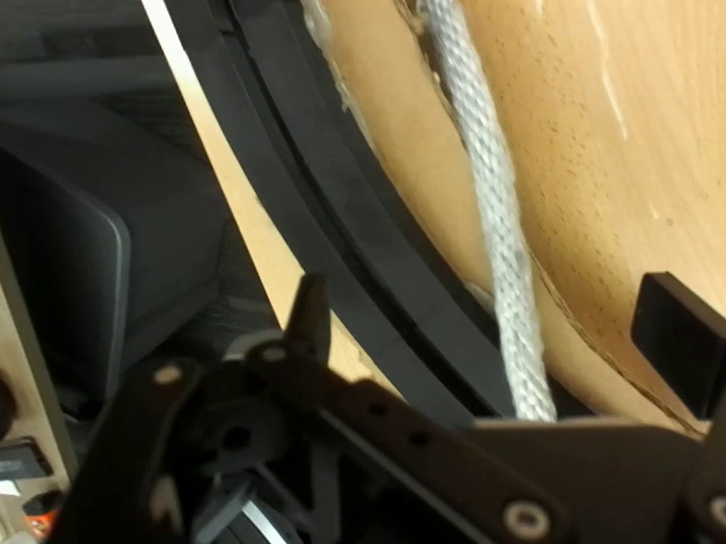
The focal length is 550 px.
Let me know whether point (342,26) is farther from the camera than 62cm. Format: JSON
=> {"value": false}
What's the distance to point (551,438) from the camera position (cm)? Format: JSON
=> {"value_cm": 9.0}
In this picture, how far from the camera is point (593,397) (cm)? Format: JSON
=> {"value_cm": 27.5}
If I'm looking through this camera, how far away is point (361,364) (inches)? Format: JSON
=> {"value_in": 16.1}
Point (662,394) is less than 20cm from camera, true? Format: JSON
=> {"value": false}
